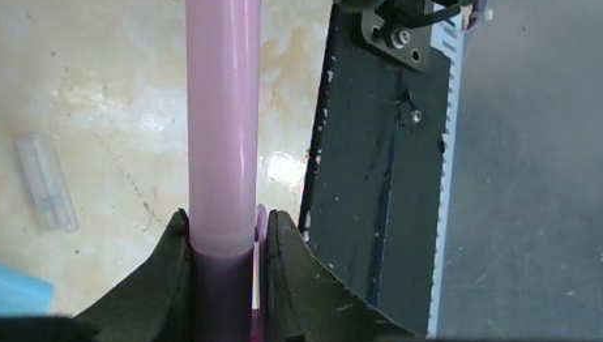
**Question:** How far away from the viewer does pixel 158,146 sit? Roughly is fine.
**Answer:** 27 centimeters

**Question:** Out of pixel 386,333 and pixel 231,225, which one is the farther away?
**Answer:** pixel 231,225

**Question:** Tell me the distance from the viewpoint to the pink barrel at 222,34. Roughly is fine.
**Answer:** 10 centimeters

